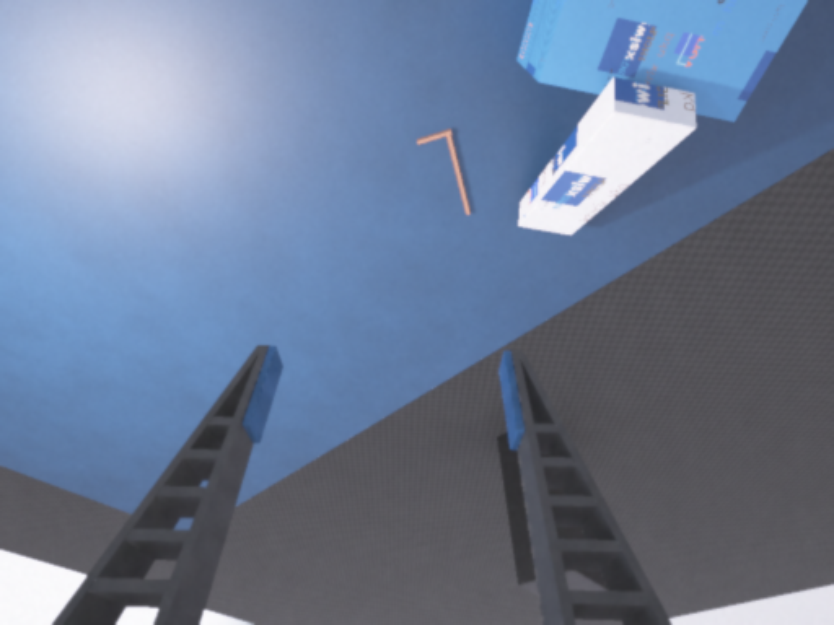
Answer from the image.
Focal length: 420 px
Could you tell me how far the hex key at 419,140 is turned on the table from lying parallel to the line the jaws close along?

72 deg

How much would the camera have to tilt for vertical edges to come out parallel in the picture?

51 deg

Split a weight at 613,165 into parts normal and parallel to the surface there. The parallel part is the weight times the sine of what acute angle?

38 deg

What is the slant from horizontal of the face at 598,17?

0 deg

